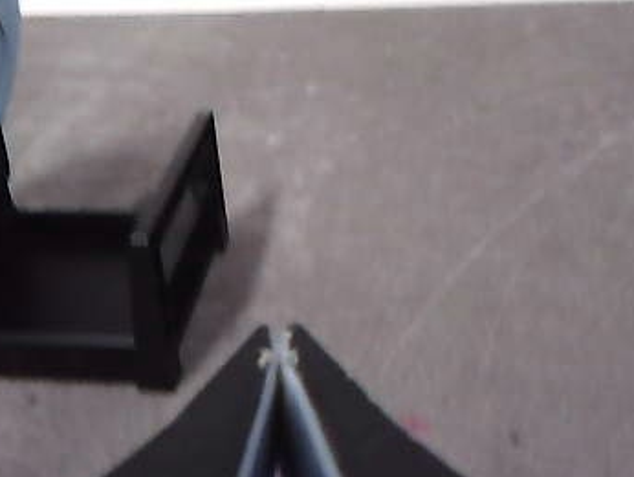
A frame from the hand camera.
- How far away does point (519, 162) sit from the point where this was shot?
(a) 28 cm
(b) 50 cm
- b
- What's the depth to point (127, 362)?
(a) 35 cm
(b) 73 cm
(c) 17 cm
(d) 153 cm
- a
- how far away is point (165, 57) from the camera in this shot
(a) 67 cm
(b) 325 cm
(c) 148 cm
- a
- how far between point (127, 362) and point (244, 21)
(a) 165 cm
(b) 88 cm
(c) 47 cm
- c
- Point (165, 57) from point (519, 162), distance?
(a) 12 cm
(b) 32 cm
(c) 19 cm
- b
